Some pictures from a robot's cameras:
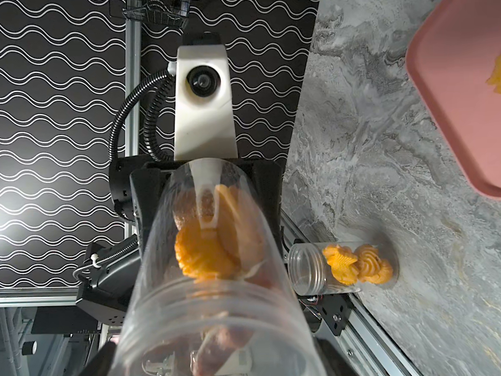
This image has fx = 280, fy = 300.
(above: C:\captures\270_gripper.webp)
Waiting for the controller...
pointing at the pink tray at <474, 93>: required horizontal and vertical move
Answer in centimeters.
right by 26.2 cm, up by 4.6 cm
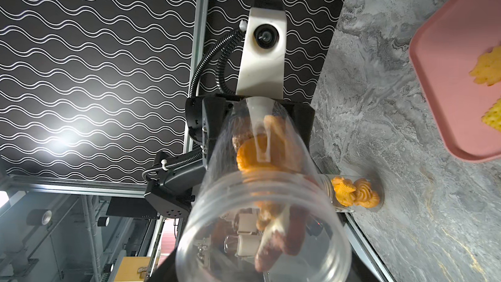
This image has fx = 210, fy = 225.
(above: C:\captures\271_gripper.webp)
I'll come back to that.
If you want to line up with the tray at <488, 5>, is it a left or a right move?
right
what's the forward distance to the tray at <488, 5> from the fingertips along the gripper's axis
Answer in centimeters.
roughly 24.7 cm
